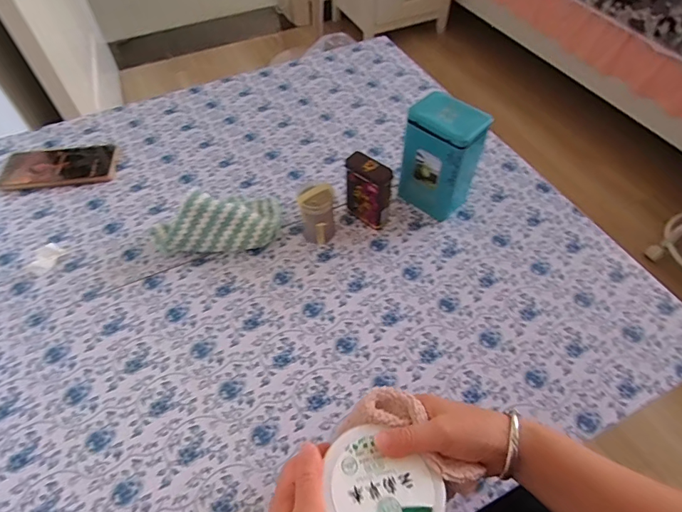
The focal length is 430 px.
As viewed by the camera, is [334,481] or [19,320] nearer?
[334,481]

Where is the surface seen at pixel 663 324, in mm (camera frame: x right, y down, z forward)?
(381, 81, 505)

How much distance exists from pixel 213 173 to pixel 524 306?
0.482 meters

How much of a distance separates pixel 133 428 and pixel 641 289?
60.9cm

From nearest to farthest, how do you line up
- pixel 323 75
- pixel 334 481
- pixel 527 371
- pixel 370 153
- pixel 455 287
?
pixel 334 481 → pixel 527 371 → pixel 455 287 → pixel 370 153 → pixel 323 75

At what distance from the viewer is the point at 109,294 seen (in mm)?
531

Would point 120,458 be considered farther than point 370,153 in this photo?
No

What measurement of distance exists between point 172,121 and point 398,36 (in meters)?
1.820

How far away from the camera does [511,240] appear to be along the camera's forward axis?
1.904 ft

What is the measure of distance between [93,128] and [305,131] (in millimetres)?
365

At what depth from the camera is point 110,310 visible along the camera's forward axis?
1.695 feet

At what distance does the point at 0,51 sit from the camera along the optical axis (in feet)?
3.118

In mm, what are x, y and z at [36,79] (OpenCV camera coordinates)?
(-723, -419, 1017)

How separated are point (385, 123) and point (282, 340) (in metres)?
0.430

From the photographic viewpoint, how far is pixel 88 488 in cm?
40.3

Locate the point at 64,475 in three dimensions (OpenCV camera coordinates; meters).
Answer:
(-0.265, 0.210, 0.410)

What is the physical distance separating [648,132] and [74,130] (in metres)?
1.694

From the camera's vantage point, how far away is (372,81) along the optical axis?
814 mm

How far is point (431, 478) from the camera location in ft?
1.050

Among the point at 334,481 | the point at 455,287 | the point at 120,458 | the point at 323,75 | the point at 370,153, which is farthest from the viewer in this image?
the point at 323,75

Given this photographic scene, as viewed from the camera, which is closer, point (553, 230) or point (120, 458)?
point (120, 458)

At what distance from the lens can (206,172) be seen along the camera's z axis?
0.662m

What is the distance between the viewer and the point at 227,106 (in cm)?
76.5
